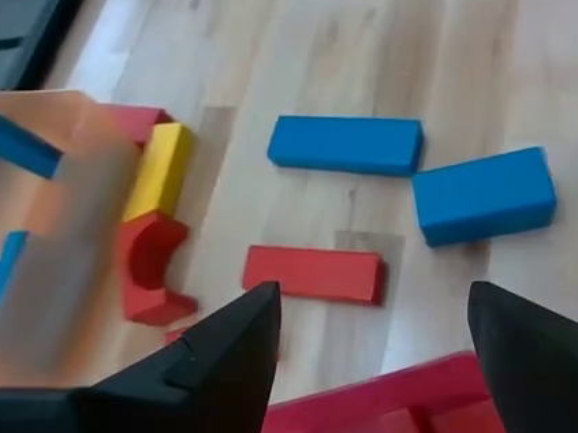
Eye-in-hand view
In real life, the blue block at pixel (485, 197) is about 2.4 inches long.
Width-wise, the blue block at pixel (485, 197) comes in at 1.4 inches.
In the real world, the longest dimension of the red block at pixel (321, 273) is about 3.0 inches.
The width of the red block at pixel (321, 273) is 1.0 inches.
